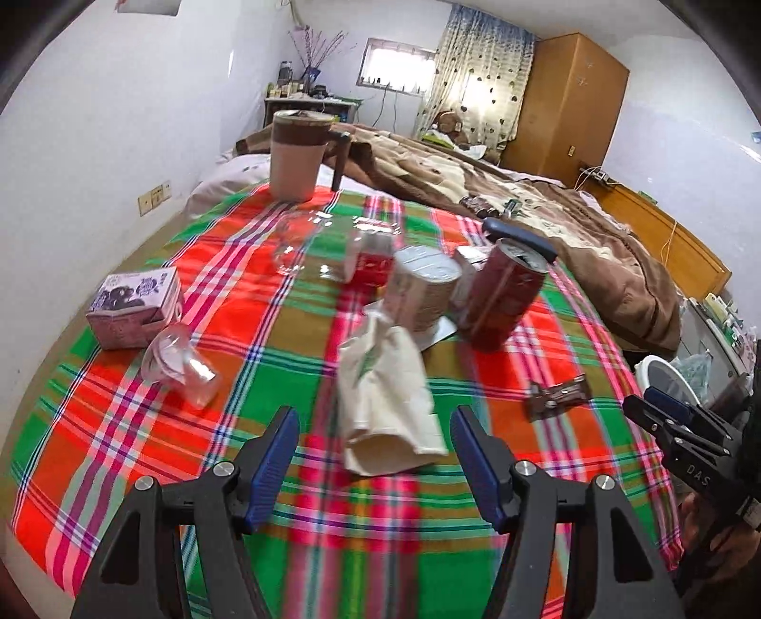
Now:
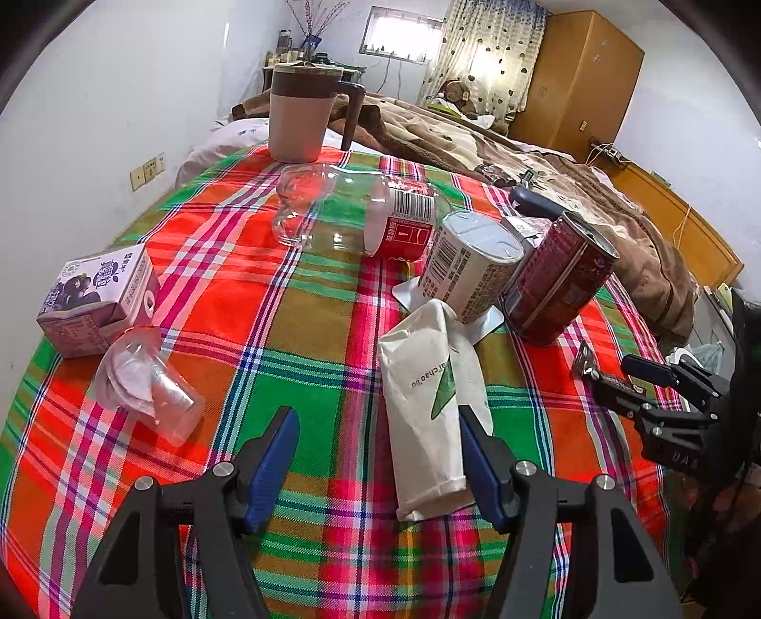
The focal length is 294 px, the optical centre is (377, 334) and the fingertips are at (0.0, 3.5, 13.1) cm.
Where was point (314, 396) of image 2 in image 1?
[299, 380]
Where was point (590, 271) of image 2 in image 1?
[517, 285]
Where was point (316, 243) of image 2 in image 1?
[306, 272]
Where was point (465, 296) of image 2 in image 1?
[414, 310]
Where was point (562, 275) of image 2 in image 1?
[496, 290]
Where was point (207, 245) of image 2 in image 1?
[221, 272]
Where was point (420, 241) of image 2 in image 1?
[384, 270]
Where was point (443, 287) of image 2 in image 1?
[395, 303]
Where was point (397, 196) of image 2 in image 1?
[365, 236]
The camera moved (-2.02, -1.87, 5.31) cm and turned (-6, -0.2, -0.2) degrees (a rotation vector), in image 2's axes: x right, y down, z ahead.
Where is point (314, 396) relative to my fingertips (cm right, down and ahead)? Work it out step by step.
Same point in image 1: (299, 380)
Lens distortion: small
Without the rotation = (299, 380) rotated by (6, 0.2, 0.2) degrees = (301, 349)
Disparity in y = 349 - 396 = -47 px
Pixels from centre = 349 - 334 = 15 px
Depth = (focal length * move down - pixels from centre * move ahead) / disparity = (294 * (-1.87) - 15 * 5.31) / (-47) = (-549.78 - 79.65) / (-47) = -629.43 / (-47) = 13.4 cm
Right of the camera = (x - centre x) * depth / focal length = (314 - 377) * 13.4 / 294 = -2.9 cm
Down from the camera = (y - centre y) * depth / focal length = (396 - 334) * 13.4 / 294 = 2.8 cm
Offset = (right, down, depth) - fingertips = (-2.9, 2.8, 13.4) - (0.0, 3.5, 13.1) = (-2.9, -0.7, 0.3) cm
Between the fingers? maybe
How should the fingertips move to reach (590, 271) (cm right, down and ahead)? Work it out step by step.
Same point in image 1: (517, 285)
Lens distortion: too large to triangulate
Depth by eye: about 13.4 cm
Right of the camera: about 12.4 cm
Down from the camera: about -3.7 cm
Offset = (right, down, depth) - fingertips = (12.4, -3.7, 13.4) - (0.0, 3.5, 13.1) = (12.4, -7.2, 0.3) cm
Between the fingers? no
